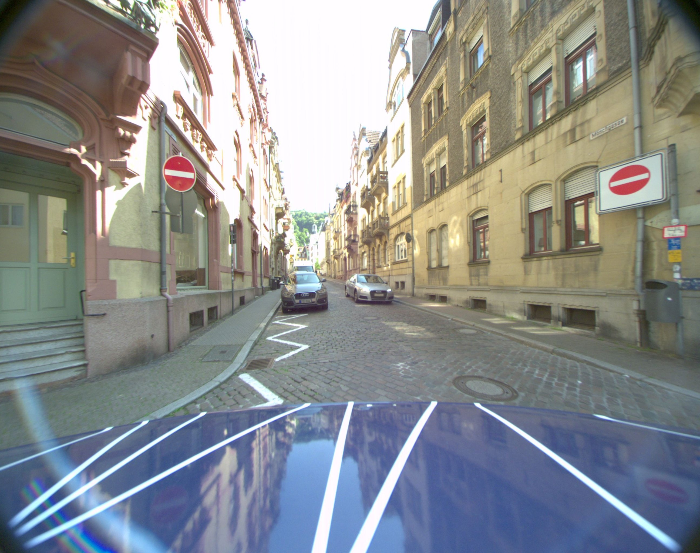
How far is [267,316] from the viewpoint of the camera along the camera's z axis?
9234 mm

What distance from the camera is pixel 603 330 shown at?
5122 mm

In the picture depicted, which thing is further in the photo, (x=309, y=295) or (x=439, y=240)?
(x=439, y=240)

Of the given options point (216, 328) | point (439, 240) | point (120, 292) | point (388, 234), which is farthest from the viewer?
point (388, 234)

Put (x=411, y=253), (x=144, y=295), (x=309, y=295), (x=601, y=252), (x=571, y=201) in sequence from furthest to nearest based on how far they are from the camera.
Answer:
(x=411, y=253)
(x=309, y=295)
(x=571, y=201)
(x=601, y=252)
(x=144, y=295)

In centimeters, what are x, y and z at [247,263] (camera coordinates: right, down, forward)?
(-520, -81, 1233)

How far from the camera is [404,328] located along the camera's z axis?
22.8 feet

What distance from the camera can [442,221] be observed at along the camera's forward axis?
441 inches

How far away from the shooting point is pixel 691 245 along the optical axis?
4012 millimetres

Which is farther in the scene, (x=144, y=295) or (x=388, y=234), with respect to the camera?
(x=388, y=234)

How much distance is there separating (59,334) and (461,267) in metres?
11.0

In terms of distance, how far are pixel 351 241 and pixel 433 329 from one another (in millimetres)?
22129

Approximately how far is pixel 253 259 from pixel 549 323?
45.5 feet

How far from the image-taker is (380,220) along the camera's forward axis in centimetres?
1807

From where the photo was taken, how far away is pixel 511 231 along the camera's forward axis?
293 inches

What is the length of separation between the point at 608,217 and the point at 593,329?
240 cm

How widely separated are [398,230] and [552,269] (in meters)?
10.5

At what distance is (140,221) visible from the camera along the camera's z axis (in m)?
4.24

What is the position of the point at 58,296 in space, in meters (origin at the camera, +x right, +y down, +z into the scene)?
(-4.86, 0.29, 4.08)

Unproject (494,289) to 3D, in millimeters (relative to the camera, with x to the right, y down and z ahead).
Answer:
(4772, 322, 8189)

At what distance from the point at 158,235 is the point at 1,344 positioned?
2.42 meters

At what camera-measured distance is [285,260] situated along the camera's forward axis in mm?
36561
